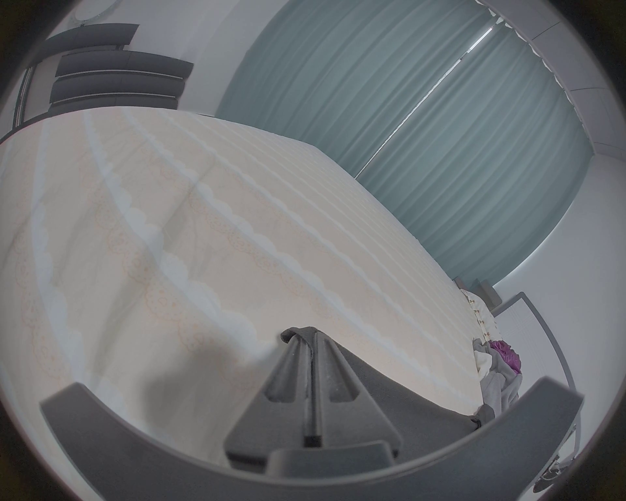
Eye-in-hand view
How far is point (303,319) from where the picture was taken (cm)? Approximately 12.9 cm.
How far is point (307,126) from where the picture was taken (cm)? Approximately 126.1 cm.
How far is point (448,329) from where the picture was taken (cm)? Approximately 32.9 cm.
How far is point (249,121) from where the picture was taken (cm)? Approximately 143.3 cm.
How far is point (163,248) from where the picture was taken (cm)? Approximately 9.3 cm.
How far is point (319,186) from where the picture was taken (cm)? Approximately 40.9 cm.
